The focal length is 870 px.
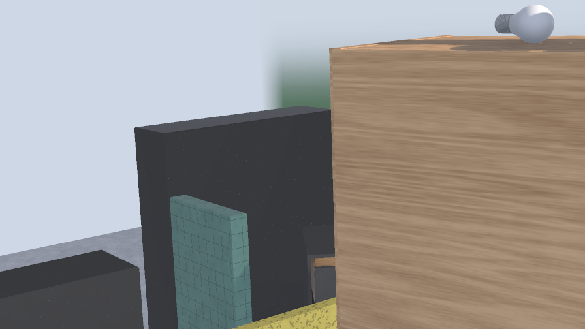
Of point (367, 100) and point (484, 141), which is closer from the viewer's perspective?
point (484, 141)

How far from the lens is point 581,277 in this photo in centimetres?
54.2

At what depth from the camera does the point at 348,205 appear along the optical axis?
0.646 meters

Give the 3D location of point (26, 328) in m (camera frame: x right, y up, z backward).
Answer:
(-0.649, -0.399, -2.127)

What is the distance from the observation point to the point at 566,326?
55.4 centimetres

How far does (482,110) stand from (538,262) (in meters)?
0.104

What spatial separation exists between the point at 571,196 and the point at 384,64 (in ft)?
0.512

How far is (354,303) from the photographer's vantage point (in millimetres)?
658

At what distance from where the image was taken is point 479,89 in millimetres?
564

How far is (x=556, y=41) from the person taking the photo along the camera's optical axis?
628mm

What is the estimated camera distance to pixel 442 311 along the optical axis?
610 millimetres

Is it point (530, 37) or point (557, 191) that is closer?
point (557, 191)

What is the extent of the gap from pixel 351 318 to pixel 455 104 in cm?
19.0

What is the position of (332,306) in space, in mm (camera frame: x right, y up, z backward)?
(54, -193, -1182)

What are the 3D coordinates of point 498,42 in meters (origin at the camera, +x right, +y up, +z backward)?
(0.151, 0.089, -0.638)

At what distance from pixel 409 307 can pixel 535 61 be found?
20.0cm

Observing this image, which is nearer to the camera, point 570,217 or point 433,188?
point 570,217

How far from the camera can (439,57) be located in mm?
578

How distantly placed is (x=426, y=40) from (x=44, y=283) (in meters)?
1.692

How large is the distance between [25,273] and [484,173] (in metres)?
1.905

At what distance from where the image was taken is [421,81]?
1.934 ft
